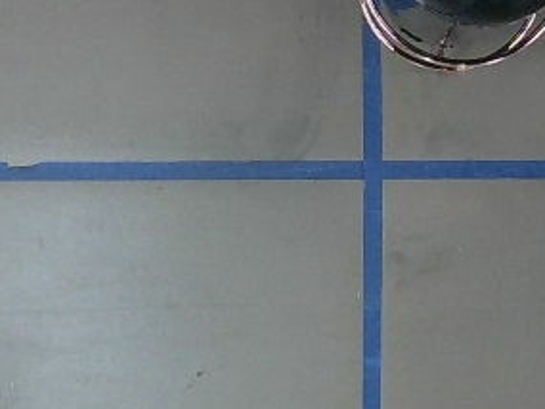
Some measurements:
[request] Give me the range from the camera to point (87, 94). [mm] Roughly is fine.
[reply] 475 millimetres
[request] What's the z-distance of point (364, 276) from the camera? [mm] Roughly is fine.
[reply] 472 millimetres
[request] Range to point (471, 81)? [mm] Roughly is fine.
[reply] 453 millimetres
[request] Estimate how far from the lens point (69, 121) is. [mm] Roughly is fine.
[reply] 478 millimetres
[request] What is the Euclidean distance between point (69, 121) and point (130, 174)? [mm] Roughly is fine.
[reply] 42 millimetres
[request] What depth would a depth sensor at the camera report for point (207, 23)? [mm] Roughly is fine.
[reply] 464 millimetres
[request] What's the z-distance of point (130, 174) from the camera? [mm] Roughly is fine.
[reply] 477 millimetres
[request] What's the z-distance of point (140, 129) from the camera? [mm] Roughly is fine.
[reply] 474 millimetres
